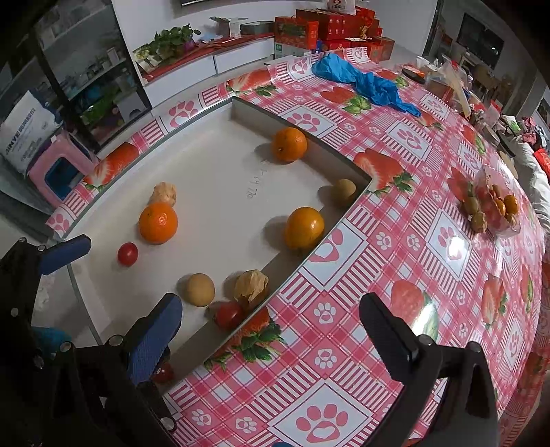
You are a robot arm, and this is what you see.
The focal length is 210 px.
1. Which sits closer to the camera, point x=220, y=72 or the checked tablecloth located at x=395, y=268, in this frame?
The checked tablecloth located at x=395, y=268
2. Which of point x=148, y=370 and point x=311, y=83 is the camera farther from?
Point x=311, y=83
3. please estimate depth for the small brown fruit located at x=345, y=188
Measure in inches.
~7.4 in
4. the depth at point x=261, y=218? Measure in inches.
~7.9 in
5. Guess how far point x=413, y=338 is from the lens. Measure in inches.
~2.5 in
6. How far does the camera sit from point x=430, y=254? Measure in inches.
~7.3 in
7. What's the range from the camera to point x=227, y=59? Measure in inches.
~46.4 in
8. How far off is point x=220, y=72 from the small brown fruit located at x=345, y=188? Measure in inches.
~65.9 in
